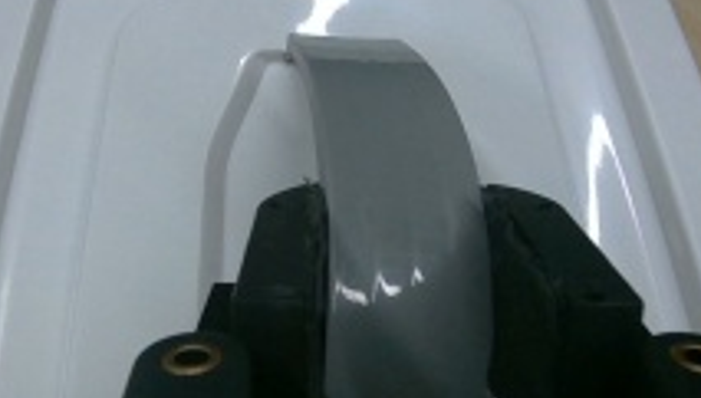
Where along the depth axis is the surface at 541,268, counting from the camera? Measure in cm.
That's 8.3 cm.
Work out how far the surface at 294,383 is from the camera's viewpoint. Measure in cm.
It's 7.7 cm away.
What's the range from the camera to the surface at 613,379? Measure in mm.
Maybe 77 mm.
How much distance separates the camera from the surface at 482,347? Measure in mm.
About 93 mm.
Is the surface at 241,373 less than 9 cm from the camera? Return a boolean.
True
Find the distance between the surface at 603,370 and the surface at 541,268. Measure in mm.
The distance is about 13 mm.
